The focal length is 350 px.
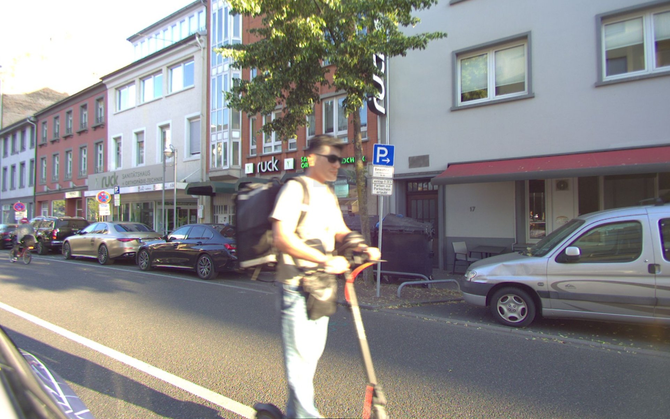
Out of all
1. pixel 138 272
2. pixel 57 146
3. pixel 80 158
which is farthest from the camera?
pixel 57 146

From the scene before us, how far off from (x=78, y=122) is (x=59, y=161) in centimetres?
384

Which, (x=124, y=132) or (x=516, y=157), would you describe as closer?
(x=516, y=157)

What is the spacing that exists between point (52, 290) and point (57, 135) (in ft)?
83.3

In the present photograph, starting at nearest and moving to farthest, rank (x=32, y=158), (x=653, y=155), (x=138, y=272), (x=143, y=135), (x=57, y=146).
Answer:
(x=653, y=155), (x=138, y=272), (x=143, y=135), (x=57, y=146), (x=32, y=158)

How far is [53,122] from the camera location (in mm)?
26470

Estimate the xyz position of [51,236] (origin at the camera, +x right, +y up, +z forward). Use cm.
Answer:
(-1255, -124, 1568)

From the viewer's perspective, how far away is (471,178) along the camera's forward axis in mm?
7929

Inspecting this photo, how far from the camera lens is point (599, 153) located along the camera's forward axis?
788cm

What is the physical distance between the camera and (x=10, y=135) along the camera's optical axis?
31622 mm

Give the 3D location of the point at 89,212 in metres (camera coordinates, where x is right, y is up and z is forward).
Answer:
(-16.07, -0.27, 23.24)

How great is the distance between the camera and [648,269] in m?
4.22

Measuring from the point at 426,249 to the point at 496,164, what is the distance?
125 inches

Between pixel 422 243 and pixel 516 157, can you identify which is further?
pixel 516 157

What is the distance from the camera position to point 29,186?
1140 inches

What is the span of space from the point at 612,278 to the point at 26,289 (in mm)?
10465

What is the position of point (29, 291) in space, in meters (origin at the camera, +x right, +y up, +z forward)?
(-6.09, -1.64, 7.06)

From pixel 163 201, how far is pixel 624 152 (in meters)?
18.7

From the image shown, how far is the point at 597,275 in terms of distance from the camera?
175 inches

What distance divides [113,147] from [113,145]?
139mm

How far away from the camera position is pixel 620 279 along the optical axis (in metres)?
4.34

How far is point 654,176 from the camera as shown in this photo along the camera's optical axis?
760 cm

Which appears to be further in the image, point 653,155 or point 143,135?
point 143,135
